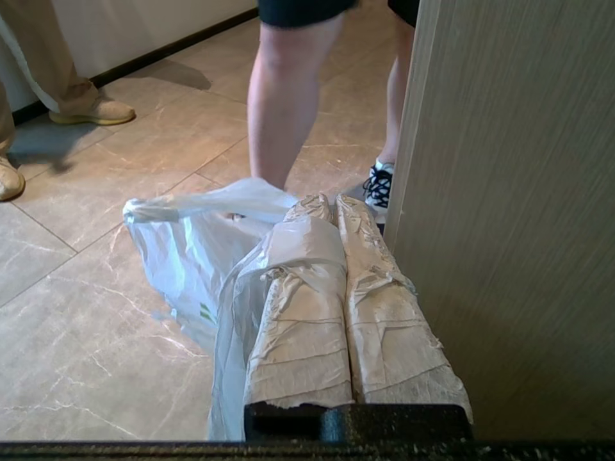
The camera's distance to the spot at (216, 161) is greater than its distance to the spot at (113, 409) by 0.57 m.
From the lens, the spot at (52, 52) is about 1.27 m away.
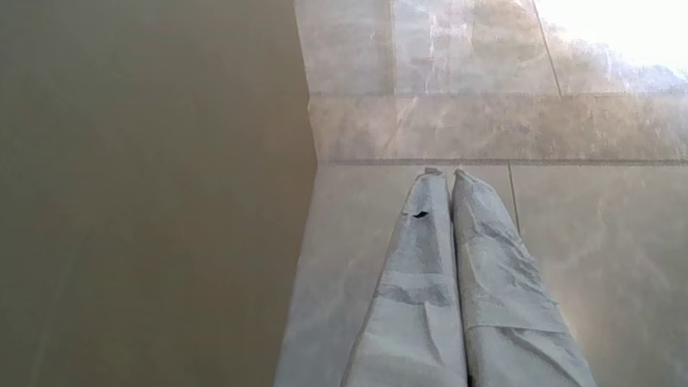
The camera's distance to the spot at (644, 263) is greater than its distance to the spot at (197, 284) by 0.33 m.
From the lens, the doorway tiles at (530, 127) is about 1.19 m away.
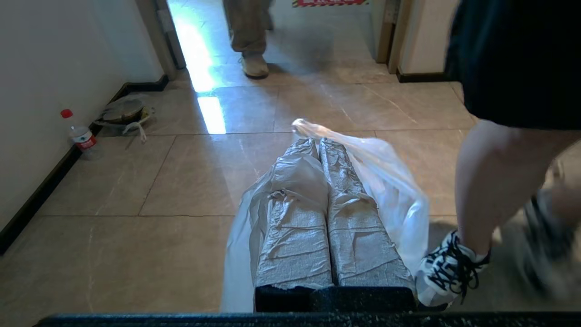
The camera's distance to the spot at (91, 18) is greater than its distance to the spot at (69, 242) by 0.36 m.
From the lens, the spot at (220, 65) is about 1.67 m away.
